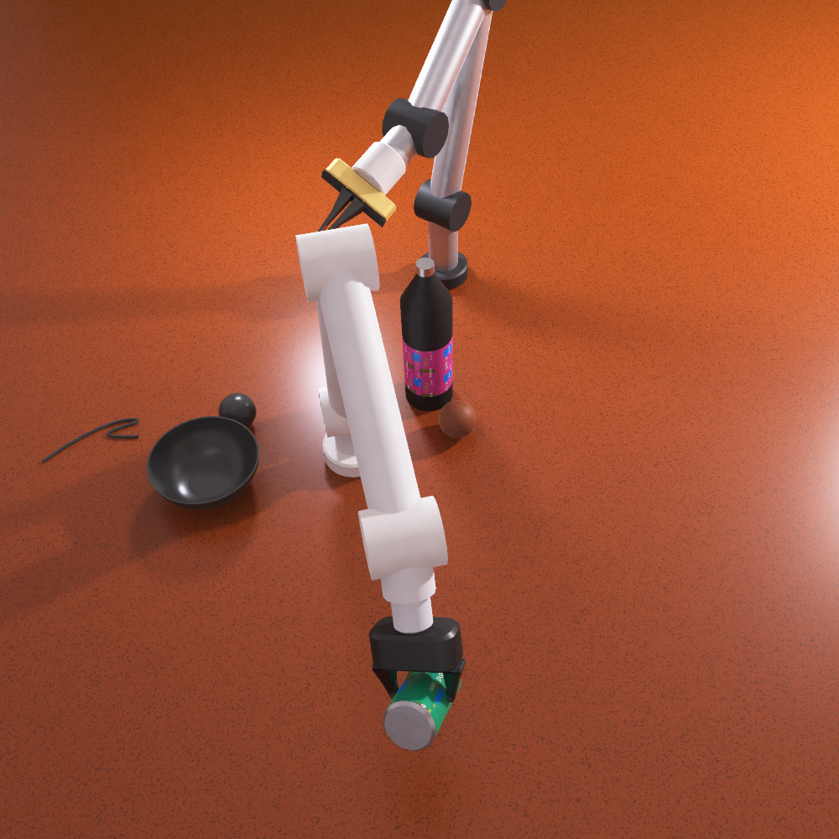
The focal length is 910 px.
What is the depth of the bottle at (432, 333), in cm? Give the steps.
Real span ≈ 8.6 cm
Edges: (401, 334), (452, 333)
Span in pixels = √((452 − 401)² + (334 − 333)²) = 51 px
Depth = focal length × real span ÷ span in pixels = 910 × 8.6 ÷ 51 = 153.5 cm
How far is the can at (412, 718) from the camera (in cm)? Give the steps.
Real span ≈ 9.7 cm
Edges: (398, 746), (435, 673)
Span in pixels = √((435 − 398)² + (746 − 673)²) = 82 px
Depth = focal length × real span ÷ span in pixels = 910 × 9.7 ÷ 82 = 107.6 cm
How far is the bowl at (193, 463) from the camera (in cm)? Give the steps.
Real span ≈ 18.5 cm
Edges: (147, 463), (257, 463)
Span in pixels = 257 − 147 = 110 px
Depth = focal length × real span ÷ span in pixels = 910 × 18.5 ÷ 110 = 153.0 cm
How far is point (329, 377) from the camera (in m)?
1.381
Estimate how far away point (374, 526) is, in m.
1.043
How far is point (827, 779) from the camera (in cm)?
122.9
